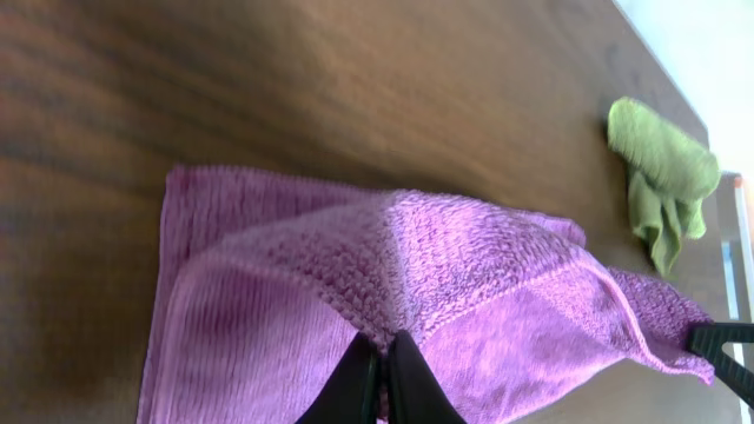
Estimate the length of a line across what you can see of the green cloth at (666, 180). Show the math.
Physical size ≈ 9.8 cm
Endpoints: (628, 191), (717, 166)
Size in pixels = √((717 - 628)² + (191 - 166)²) = 92 px
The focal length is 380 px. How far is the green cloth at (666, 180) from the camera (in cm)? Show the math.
Depth = focal length × physical size / size in pixels = 380 × 9.8 / 92 = 40.5 cm
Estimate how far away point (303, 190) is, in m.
0.153
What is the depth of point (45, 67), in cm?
10.6
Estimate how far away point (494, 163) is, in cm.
24.8
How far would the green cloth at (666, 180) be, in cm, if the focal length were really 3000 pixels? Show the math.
Depth = focal length × physical size / size in pixels = 3000 × 9.8 / 92 = 319.6 cm
